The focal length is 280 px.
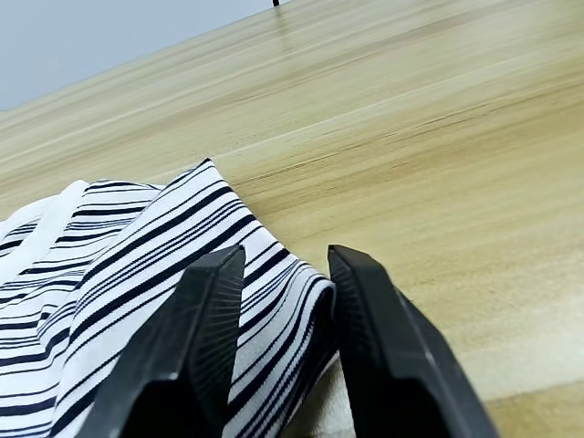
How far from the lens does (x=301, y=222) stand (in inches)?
5.12

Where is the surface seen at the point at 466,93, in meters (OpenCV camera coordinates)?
(0.103, -0.082, 0.162)

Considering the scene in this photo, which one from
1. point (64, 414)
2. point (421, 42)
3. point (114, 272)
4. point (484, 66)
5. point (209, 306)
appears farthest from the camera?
point (421, 42)

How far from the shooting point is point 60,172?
27.3cm

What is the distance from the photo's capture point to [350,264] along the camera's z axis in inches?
2.93

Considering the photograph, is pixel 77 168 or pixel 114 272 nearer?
pixel 114 272

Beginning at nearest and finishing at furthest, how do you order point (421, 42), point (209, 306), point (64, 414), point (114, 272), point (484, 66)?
point (209, 306) → point (64, 414) → point (114, 272) → point (484, 66) → point (421, 42)

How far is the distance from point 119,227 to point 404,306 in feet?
0.497

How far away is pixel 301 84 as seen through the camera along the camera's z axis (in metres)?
0.249

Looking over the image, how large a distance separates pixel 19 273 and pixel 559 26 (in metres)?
0.381

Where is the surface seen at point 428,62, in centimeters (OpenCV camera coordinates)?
(10.2, -12.7, 20.4)

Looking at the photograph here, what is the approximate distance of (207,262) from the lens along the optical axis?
0.077 m

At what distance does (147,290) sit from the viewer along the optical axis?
0.119 metres

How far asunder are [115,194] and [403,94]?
0.632ft

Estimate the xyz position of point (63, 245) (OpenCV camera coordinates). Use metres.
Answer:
(-0.128, 0.006, 0.156)

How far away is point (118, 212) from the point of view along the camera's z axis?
161mm

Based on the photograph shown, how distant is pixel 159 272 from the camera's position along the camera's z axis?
0.123 metres

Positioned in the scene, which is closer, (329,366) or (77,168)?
(329,366)

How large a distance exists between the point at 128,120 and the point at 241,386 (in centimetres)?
35.2

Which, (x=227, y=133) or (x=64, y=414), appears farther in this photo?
(x=227, y=133)

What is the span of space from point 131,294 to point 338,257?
9.1 cm

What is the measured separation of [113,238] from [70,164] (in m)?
0.192

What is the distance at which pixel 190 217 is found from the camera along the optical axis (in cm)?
13.6
